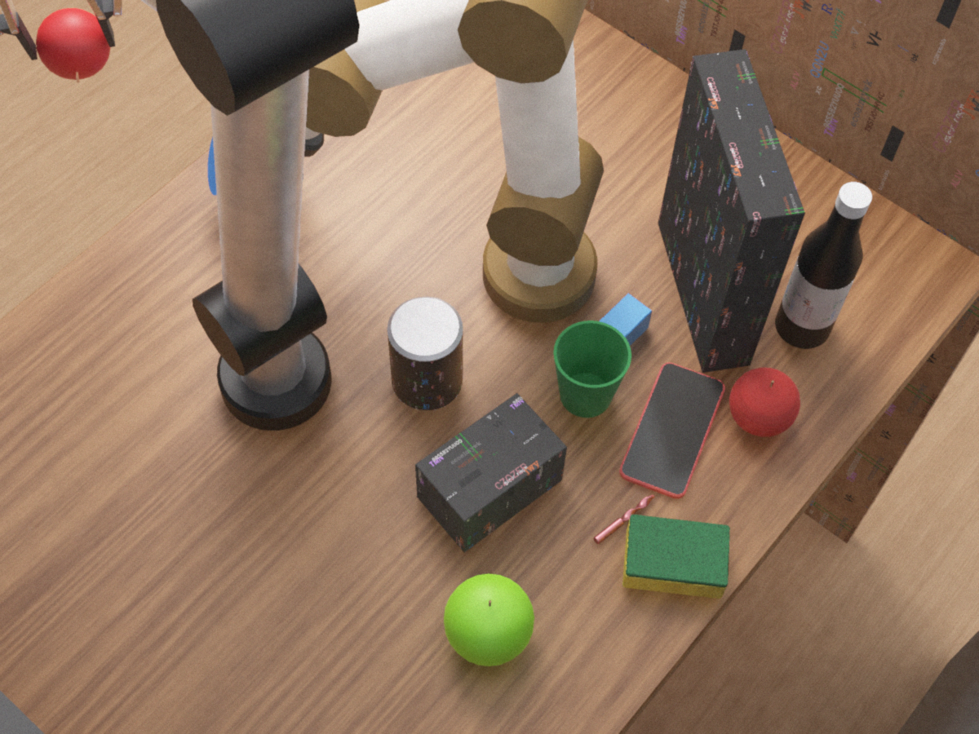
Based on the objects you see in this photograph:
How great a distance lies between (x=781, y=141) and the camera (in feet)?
5.356

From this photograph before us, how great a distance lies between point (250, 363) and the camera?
130.7 centimetres

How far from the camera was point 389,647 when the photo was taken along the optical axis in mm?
1322

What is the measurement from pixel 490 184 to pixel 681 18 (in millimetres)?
359

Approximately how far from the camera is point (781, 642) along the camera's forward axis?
227.8cm

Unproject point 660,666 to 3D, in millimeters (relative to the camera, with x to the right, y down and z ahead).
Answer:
(160, 281, 1318)

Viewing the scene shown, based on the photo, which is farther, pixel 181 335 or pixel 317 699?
pixel 181 335

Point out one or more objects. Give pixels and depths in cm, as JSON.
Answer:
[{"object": "sponge", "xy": [676, 556], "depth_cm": 133.4}]

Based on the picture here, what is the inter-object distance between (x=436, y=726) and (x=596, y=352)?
1.338 feet

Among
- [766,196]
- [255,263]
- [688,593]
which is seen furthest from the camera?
[688,593]

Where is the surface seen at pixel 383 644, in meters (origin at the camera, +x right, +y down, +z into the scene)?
(-0.100, 0.261, 1.323)

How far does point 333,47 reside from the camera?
888mm

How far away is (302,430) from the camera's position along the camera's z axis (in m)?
1.434

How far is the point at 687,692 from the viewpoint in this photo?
87.92 inches

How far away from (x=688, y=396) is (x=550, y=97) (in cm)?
37.7

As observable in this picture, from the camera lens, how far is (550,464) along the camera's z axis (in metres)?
1.350

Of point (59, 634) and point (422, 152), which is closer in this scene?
point (59, 634)

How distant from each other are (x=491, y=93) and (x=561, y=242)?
0.354 meters
